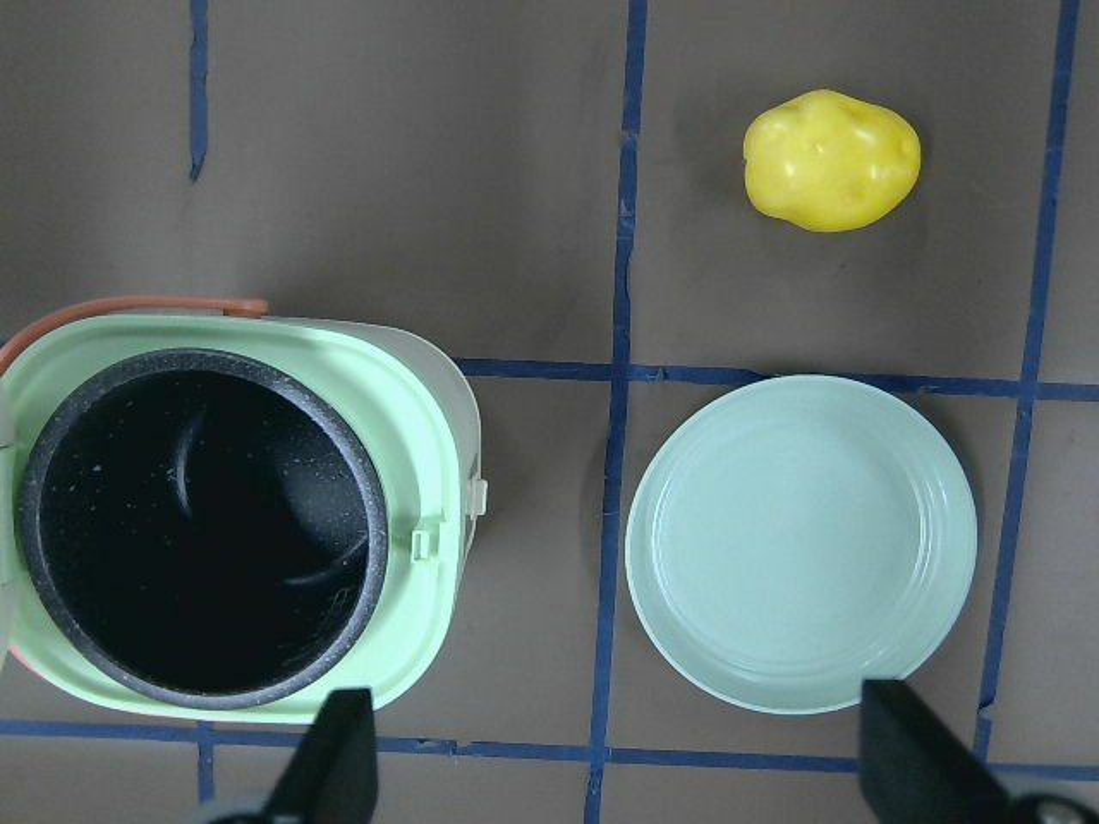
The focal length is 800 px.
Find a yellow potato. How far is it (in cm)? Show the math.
Pixel: (831, 158)
Edge pixels: (746, 135), (912, 191)
Apparent size = sqrt((912 - 746)^2 + (191 - 135)^2) = 175 px
Real size: about 9.1 cm
Depth = focal length * real size / apparent size = 800 * 9.1 / 175 = 41.6 cm
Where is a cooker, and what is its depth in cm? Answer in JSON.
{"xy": [431, 412], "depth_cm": 30.3}
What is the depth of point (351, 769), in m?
0.130
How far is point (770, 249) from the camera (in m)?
0.454
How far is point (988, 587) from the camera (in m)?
0.479
